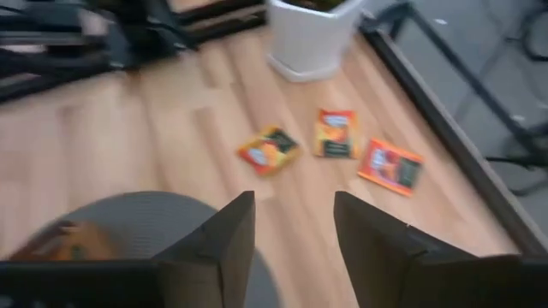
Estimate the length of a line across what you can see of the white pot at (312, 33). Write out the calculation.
True span ≈ 11.2 cm
Edges: (272, 40), (349, 40)
Apparent span = 349 - 272 = 77 px
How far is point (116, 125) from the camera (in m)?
0.428
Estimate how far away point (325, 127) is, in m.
0.411
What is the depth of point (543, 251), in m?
0.328
